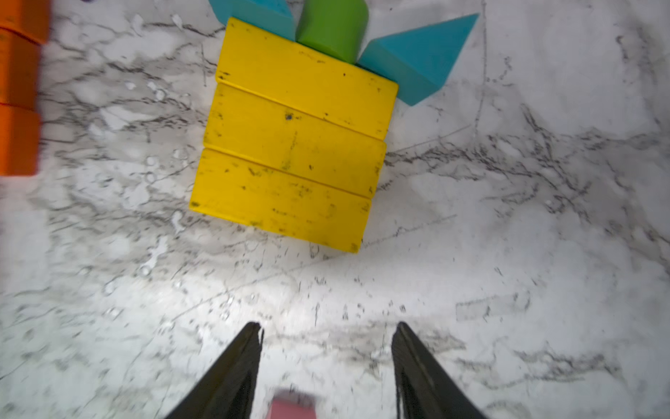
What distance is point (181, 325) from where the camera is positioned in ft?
0.45

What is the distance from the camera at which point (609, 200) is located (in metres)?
0.18

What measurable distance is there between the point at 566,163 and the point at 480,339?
0.13 meters

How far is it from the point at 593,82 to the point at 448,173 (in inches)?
4.83

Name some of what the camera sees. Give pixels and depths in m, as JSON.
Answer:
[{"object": "yellow bars", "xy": [291, 142], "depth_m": 0.121}, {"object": "loose pink bar", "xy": [293, 408], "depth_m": 0.149}]

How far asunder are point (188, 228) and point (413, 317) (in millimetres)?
147

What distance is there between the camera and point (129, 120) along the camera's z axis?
0.12 metres

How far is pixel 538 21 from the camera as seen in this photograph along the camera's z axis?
157mm

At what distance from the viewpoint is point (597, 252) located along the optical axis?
0.605 ft

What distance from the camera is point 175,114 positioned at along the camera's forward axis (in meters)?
0.12

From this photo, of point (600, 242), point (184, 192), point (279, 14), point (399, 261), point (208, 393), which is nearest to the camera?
point (208, 393)

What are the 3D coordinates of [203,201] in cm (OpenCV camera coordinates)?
(-6.5, -0.4, 11.7)

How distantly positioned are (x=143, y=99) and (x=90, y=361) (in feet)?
0.44

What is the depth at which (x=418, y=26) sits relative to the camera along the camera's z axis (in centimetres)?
14.3

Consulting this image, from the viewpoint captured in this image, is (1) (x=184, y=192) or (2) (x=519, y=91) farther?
(2) (x=519, y=91)

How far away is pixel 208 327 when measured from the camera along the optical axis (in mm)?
138

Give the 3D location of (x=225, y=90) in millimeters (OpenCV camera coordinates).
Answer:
(-53, -54, 114)
